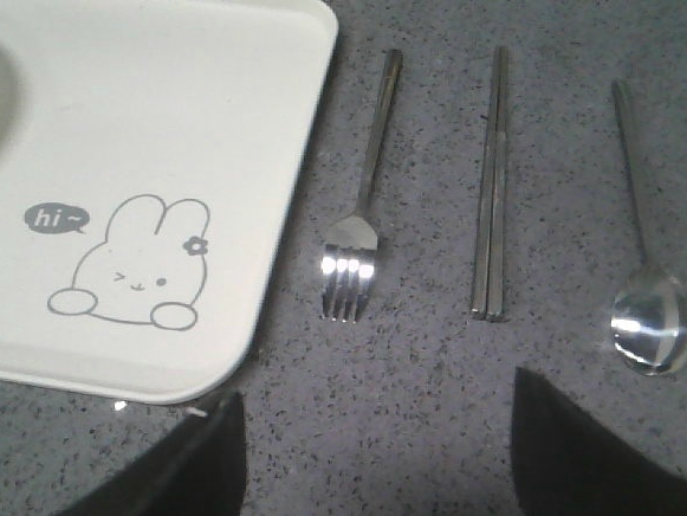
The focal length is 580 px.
Q1. Which side of the white plate seen at <155, 117> do I nudge, right or left, so it ends up closer to the middle of the image?
A1. left

Q2. Hit the white plate seen at <155, 117> sideways toward the nearest side edge of the frame. Which way is that, right or left?
A2. left

